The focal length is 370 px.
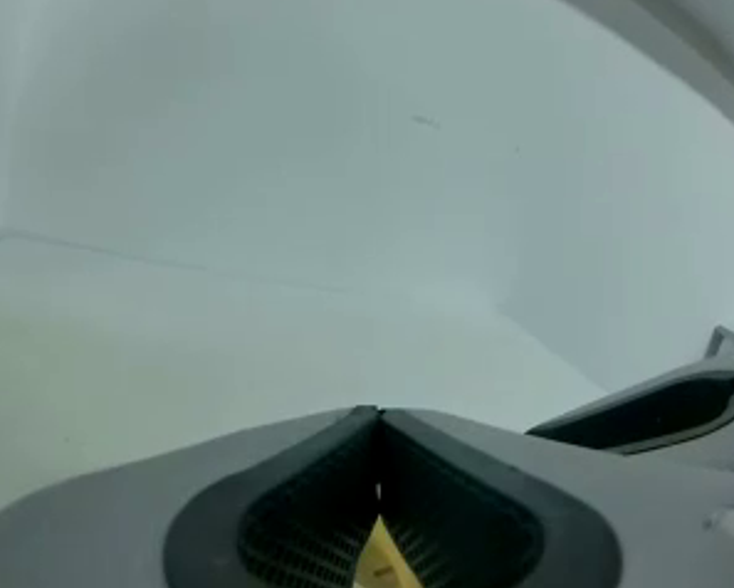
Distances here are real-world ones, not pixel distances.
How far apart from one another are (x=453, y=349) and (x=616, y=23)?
674 mm

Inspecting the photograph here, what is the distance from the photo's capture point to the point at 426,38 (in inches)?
17.78

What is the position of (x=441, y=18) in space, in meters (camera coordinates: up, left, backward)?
(0.397, -0.109, -0.444)

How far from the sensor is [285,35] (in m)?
0.409

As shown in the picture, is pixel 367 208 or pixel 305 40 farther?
pixel 367 208

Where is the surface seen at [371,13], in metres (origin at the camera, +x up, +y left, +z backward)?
(0.382, -0.006, -0.422)

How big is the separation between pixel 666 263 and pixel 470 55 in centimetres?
70.5

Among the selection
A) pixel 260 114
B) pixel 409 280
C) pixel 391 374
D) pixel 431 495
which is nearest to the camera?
pixel 431 495

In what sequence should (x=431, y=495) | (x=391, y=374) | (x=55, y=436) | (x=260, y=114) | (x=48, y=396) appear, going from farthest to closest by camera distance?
(x=260, y=114) → (x=391, y=374) → (x=48, y=396) → (x=55, y=436) → (x=431, y=495)

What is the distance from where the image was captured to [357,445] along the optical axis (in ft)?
0.318

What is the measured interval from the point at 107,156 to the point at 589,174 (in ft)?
2.586

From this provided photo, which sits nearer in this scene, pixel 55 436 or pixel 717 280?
pixel 55 436

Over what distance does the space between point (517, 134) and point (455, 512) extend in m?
0.603

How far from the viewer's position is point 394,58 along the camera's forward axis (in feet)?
1.489

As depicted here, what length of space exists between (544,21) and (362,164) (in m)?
0.402

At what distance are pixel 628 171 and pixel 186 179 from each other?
31.49 inches

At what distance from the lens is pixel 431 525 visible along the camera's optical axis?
0.084 meters

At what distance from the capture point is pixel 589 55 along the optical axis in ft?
1.703

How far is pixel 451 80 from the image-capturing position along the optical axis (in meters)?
0.485

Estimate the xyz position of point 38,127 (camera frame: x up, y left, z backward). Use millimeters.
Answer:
(204, 442, -369)

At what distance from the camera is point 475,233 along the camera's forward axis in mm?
592

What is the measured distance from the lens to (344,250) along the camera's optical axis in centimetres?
54.7
